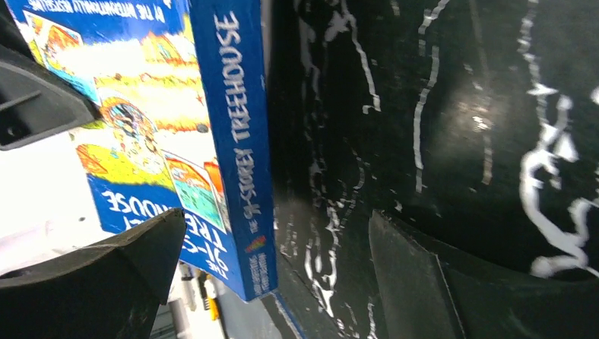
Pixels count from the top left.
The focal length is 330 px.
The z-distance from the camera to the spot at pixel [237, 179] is 147 millimeters.
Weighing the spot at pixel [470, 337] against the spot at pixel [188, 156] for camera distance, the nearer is the spot at pixel [470, 337].
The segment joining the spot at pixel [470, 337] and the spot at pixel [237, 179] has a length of 106 millimeters.
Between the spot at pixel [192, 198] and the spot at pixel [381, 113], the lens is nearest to the spot at pixel [381, 113].
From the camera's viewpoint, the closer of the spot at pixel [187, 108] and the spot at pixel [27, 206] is the spot at pixel [187, 108].
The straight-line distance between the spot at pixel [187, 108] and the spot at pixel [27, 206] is 732 millimeters.
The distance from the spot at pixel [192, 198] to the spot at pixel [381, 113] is 102 millimeters.
